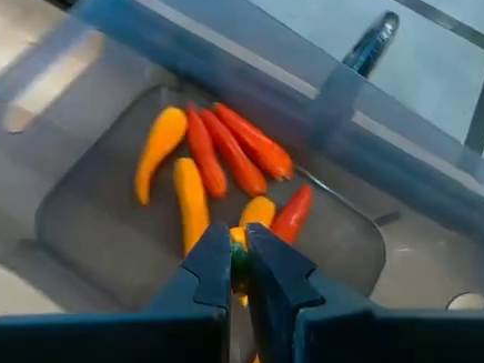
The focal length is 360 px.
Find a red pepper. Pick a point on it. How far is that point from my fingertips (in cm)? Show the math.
Where the fingertips would meet: pixel (244, 238), depth ≈ 10.9 cm
Red pepper: pixel (249, 175), depth ≈ 19.9 cm
Forward = object depth - fingertip depth = 19.9 - 10.9 = 9.0 cm
Right of the fingertips ≈ 1.1 cm
Down from the fingertips ≈ -1.9 cm
Distance = √(forward² + right² + down²) = √(9.0² + 1.1² + (-1.9)²) = 9.3 cm
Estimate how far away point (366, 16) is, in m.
1.429
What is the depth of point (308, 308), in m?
0.059
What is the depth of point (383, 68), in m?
1.362
